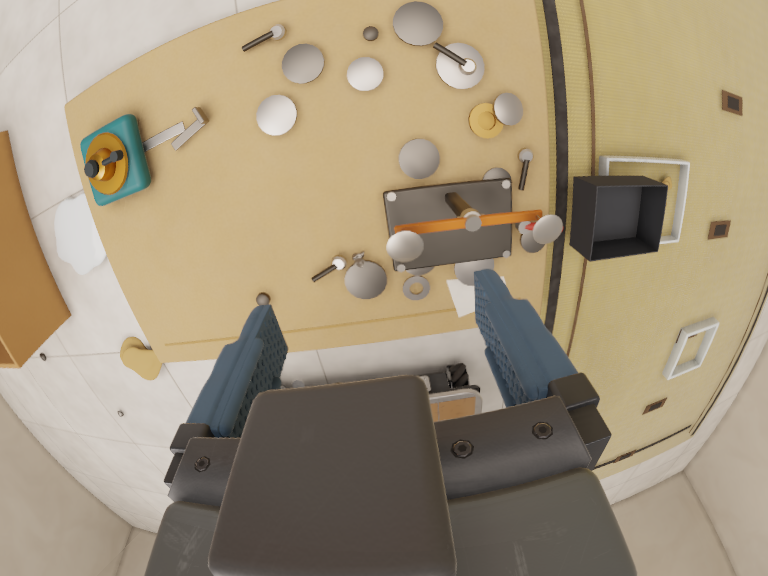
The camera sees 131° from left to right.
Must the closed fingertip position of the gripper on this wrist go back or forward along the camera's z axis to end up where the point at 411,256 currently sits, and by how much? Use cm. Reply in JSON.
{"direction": "forward", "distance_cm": 27.8}

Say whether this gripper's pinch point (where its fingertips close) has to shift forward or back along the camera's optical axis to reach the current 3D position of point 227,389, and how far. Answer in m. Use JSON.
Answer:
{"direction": "back", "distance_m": 0.054}

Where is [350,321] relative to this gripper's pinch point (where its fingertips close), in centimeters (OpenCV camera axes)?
(-6.7, 6.0, 55.6)

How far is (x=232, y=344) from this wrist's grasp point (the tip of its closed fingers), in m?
0.07

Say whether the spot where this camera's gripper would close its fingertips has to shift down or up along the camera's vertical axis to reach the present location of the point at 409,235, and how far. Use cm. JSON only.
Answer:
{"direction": "up", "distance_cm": 7.7}

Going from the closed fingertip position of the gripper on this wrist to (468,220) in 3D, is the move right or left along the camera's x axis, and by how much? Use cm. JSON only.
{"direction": "right", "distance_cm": 12.0}

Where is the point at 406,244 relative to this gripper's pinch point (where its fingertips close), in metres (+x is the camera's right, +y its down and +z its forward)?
(0.033, -0.067, 0.265)

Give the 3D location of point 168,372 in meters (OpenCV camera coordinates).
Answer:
(-0.661, 0.259, 0.863)

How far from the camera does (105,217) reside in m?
0.56

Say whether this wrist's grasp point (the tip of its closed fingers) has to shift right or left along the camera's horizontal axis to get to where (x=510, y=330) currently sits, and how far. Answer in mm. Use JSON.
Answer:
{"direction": "right", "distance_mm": 47}

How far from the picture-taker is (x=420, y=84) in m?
0.49

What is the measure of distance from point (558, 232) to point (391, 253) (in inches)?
9.28

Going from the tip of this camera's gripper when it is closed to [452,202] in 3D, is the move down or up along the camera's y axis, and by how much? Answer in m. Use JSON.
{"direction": "up", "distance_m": 0.148}

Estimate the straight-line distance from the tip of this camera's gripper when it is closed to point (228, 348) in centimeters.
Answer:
6.9

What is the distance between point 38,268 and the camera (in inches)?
24.58

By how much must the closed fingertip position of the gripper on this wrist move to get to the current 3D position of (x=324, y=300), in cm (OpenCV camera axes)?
(-11.9, 1.4, 52.8)

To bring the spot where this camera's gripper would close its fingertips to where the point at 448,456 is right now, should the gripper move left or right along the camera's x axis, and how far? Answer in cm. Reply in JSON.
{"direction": "right", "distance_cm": 1.7}

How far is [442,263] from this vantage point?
639 mm
